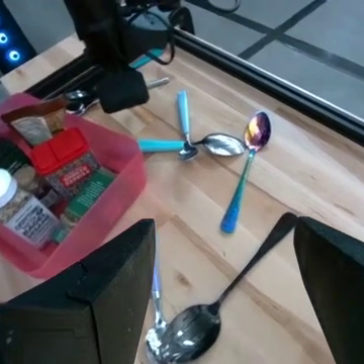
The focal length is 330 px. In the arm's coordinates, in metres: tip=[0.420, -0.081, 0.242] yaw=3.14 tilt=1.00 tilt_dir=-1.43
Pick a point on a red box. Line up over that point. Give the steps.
Red box: pixel (59, 155)
Going straight down, the gripper lands at: (267, 352)
Offset right in the picture ≈ -0.208 m
Offset up in the picture ≈ 0.194 m
Picture right, in the arm's axes = (cos(yaw), sin(yaw)) = (cos(3.14), sin(3.14)) = (-1.000, 0.002)
Picture up, in the arm's axes = (-sin(yaw), cos(yaw)) = (-0.002, -1.000)
Move = offset right * picture right + offset up * picture up = -0.208 * (-1.000, 0.002) + 0.194 * (-0.002, -1.000) = (0.208, -0.194) m
New position = tip + move = (0.420, -0.081) + (0.208, -0.194) = (0.628, -0.275) m
Distance to move = sqrt(0.208^2 + (-0.194)^2) = 0.284 m
Already lined up (within 0.02 m)? 0.284 >= 0.02, so no
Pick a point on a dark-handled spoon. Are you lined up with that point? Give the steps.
Dark-handled spoon: pixel (193, 323)
Going straight down, the gripper lands at: (267, 352)
Offset right in the picture ≈ -0.067 m
Offset up in the picture ≈ 0.024 m
Picture right, in the arm's axes = (cos(yaw), sin(yaw)) = (cos(3.14), sin(3.14)) = (-1.000, 0.002)
Picture up, in the arm's axes = (-sin(yaw), cos(yaw)) = (-0.002, -1.000)
Move = offset right * picture right + offset up * picture up = -0.067 * (-1.000, 0.002) + 0.024 * (-0.002, -1.000) = (0.067, -0.024) m
New position = tip + move = (0.420, -0.081) + (0.067, -0.024) = (0.487, -0.105) m
Distance to move = sqrt(0.067^2 + (-0.024)^2) = 0.071 m
Lined up (within 0.02 m)? 0.071 >= 0.02, so no
